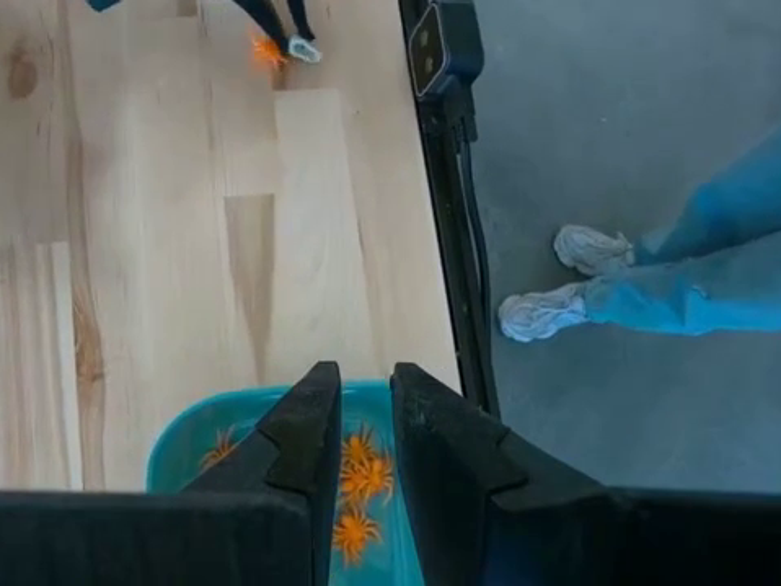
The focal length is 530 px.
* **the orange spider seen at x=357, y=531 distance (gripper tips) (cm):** 22.0
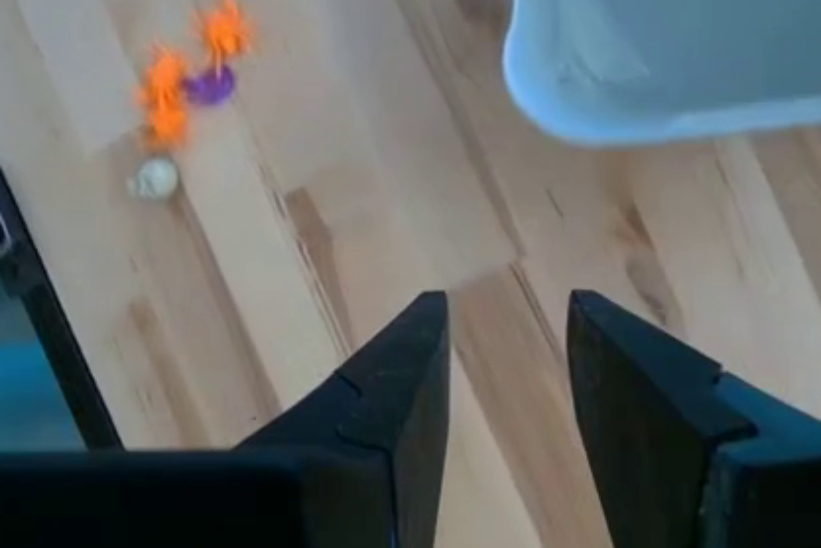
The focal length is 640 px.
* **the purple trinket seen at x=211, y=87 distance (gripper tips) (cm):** 21.5
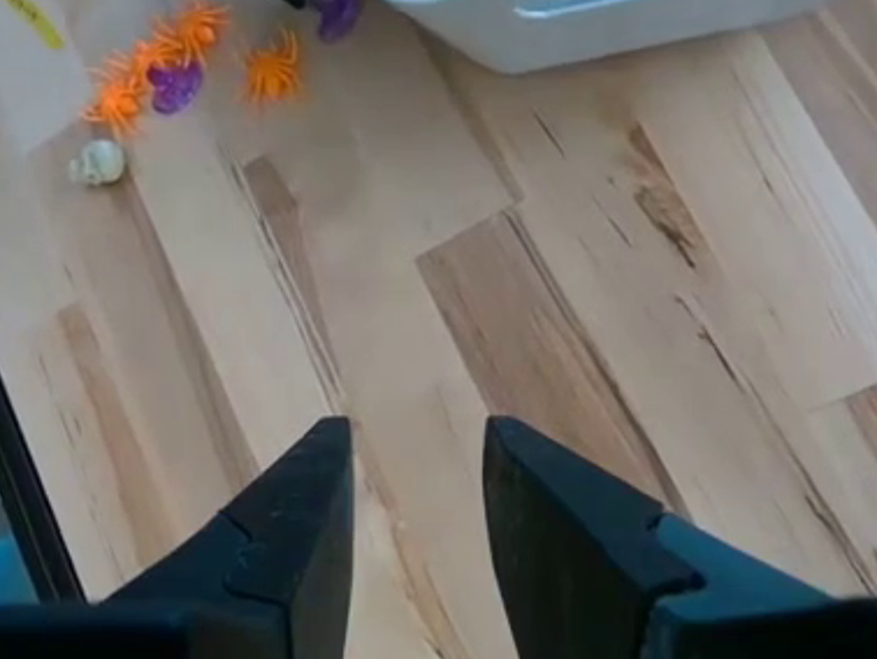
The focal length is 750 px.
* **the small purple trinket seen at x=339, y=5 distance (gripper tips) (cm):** 21.9
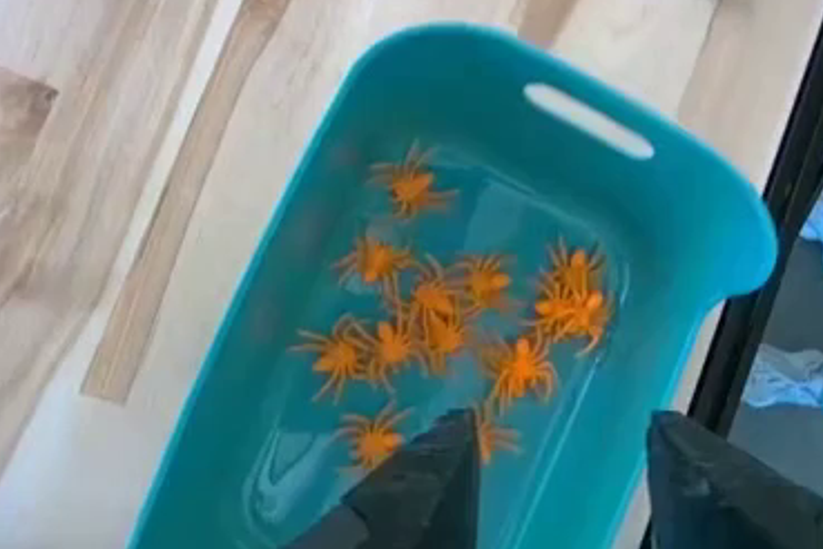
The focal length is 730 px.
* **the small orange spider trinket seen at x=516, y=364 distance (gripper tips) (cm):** 17.6
